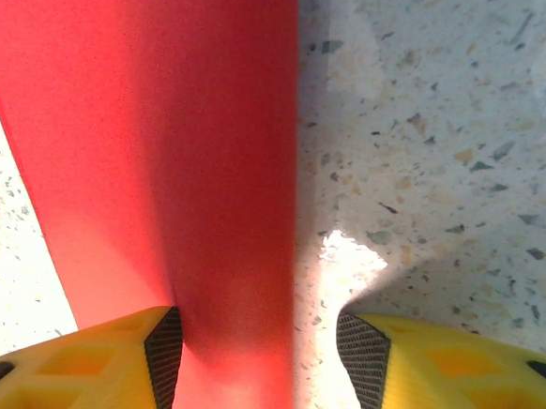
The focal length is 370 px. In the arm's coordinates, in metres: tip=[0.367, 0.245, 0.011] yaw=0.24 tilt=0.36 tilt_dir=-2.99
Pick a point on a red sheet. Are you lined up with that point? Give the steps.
Red sheet: at (141, 75)
Where the gripper would land: (269, 321)
Error right in the picture: about -0.029 m
Error up in the picture: about 0.060 m
Picture right, in the arm's axes = (cos(yaw), sin(yaw)) = (cos(0.24), sin(0.24)) = (0.971, 0.238)
Picture up, in the arm's axes = (-sin(yaw), cos(yaw)) = (-0.238, 0.971)
Move = error right * picture right + error up * picture up = -0.029 * (0.971, 0.238) + 0.060 * (-0.238, 0.971) = (-0.042, 0.051) m
Goal = tip + move = (0.367, 0.245) + (-0.042, 0.051) = (0.325, 0.296) m
Distance to move = sqrt((-0.042)^2 + 0.051^2) = 0.066 m
Lined up (within 0.02 m)? 0.066 >= 0.02, so no
